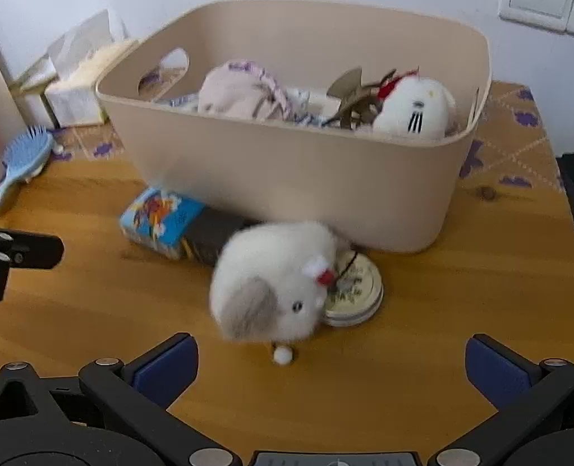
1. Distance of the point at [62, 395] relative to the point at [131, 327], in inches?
9.2
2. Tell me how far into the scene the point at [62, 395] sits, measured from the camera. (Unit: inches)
3.1
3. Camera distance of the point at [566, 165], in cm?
43.0
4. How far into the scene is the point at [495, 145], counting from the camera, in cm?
37.9
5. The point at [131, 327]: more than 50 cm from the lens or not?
No
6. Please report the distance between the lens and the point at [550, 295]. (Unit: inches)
10.6
